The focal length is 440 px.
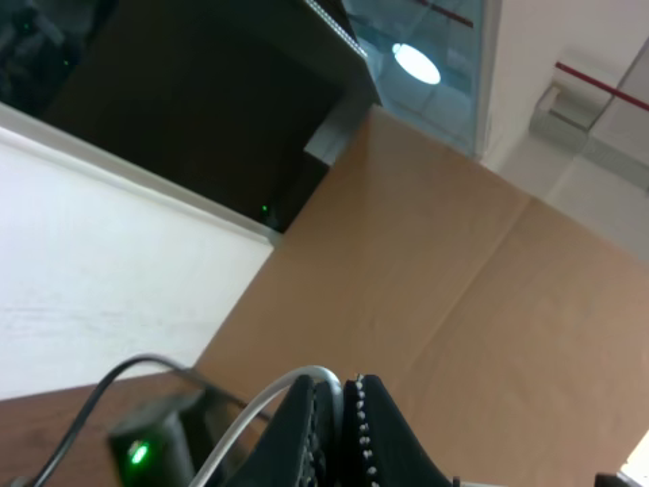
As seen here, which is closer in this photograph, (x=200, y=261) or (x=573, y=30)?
(x=200, y=261)

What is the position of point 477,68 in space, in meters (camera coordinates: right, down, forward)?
(0.594, -0.678, 1.676)

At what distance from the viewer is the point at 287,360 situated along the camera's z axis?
100.6 cm

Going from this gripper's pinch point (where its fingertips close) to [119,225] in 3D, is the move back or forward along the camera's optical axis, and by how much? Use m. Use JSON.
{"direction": "forward", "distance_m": 0.530}

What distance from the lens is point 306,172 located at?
3.477 feet

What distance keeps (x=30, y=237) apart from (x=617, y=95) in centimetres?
349.9

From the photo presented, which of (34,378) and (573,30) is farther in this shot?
(573,30)

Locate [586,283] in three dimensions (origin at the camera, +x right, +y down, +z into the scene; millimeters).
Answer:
(519, 79, 851)

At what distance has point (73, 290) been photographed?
2.051ft

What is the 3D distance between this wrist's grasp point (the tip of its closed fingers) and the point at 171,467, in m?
0.208

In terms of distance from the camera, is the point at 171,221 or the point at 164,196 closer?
the point at 164,196

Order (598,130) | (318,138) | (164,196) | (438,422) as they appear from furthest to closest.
(598,130) → (318,138) → (438,422) → (164,196)

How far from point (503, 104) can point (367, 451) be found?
7.946 feet

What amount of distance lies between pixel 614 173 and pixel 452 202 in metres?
2.788

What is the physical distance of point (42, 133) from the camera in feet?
1.603

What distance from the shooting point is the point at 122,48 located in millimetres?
736

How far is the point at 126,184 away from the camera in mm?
593

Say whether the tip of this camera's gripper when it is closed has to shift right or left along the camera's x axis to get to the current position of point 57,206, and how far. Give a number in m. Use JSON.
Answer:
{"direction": "left", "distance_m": 0.319}

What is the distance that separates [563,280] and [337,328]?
1.572ft

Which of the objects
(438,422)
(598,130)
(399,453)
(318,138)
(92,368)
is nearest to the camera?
(399,453)

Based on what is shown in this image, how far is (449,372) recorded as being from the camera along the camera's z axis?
0.902m

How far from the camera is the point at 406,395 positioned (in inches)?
36.25

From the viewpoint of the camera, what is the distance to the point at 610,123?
2.979 m

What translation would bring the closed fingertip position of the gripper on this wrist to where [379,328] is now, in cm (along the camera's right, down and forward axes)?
(11.8, 15.0, 86.0)

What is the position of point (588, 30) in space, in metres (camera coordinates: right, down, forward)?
(1.522, -1.226, 2.457)

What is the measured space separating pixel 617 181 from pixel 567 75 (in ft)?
2.786

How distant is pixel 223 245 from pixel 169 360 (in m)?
0.302
